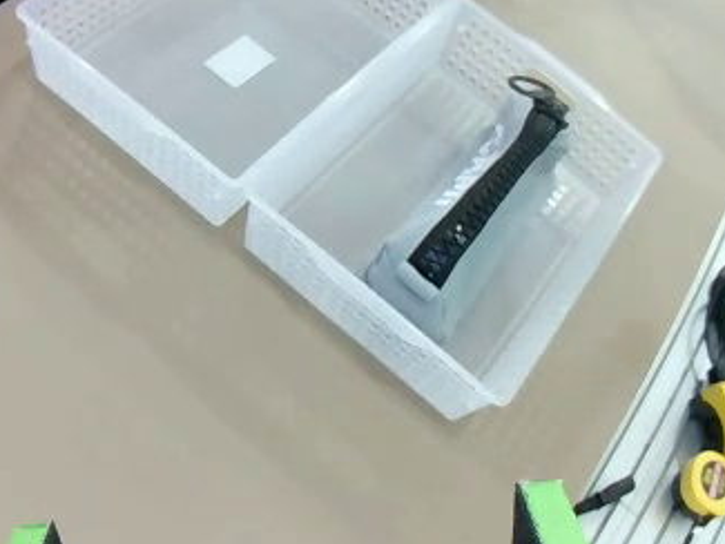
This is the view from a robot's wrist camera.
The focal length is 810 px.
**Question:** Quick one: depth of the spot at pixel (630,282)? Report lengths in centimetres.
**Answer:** 66.9 cm

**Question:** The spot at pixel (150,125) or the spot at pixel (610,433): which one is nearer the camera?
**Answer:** the spot at pixel (150,125)

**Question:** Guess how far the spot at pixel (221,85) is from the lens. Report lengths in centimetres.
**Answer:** 62.9 cm

